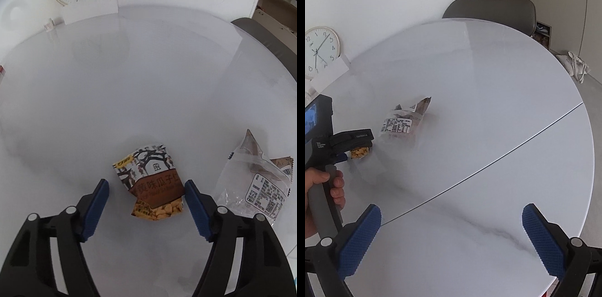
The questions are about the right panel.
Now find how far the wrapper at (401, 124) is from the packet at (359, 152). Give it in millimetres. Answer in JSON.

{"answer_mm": 112}

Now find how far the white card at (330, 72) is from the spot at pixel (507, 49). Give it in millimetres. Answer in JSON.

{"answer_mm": 703}

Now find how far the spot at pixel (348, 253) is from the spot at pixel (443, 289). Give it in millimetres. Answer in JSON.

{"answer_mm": 182}

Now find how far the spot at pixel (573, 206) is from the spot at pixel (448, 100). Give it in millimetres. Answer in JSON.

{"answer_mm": 295}

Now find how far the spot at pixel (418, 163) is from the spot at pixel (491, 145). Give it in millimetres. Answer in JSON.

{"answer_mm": 123}

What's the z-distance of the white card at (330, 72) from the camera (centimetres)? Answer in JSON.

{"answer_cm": 56}

